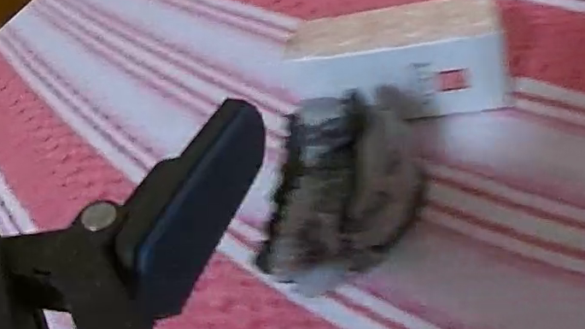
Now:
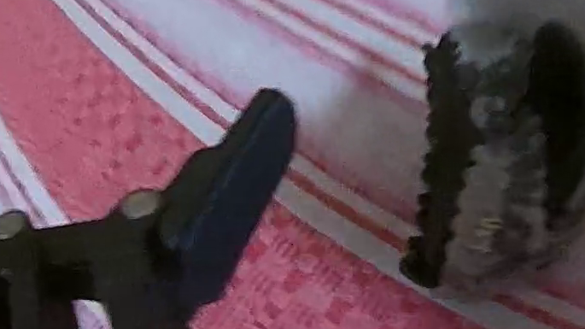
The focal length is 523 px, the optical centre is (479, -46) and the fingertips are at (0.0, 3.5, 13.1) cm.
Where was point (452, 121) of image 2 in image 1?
[292, 162]
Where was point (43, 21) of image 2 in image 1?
[40, 117]
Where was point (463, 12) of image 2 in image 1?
[312, 90]
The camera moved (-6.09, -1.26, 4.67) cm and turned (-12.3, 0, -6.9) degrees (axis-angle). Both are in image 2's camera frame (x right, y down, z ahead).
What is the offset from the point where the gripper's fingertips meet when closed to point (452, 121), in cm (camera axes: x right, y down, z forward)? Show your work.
In image 1: (292, 162)
Lens distortion: too large to triangulate
Estimated depth ≈ 11.5 cm
Right of the camera = (x - centre x) · depth / focal length = (452 - 479) · 11.5 / 523 = -0.6 cm
Down from the camera = (y - centre y) · depth / focal length = (121 - (-46)) · 11.5 / 523 = 3.7 cm
Offset = (right, down, depth) - fingertips = (-0.6, 3.7, 11.5) - (0.0, 3.5, 13.1) = (-0.6, 0.2, -1.6) cm
Is that point where the fingertips would close? yes
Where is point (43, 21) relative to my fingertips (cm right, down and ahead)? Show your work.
In image 1: (40, 117)
Lens distortion: too large to triangulate
Estimated depth ≈ 16.0 cm
Right of the camera ≈ -18.2 cm
Down from the camera ≈ 2.8 cm
Offset = (right, down, depth) - fingertips = (-18.2, 2.8, 16.0) - (0.0, 3.5, 13.1) = (-18.2, -0.7, 2.9) cm
Is that point where the fingertips would close? no
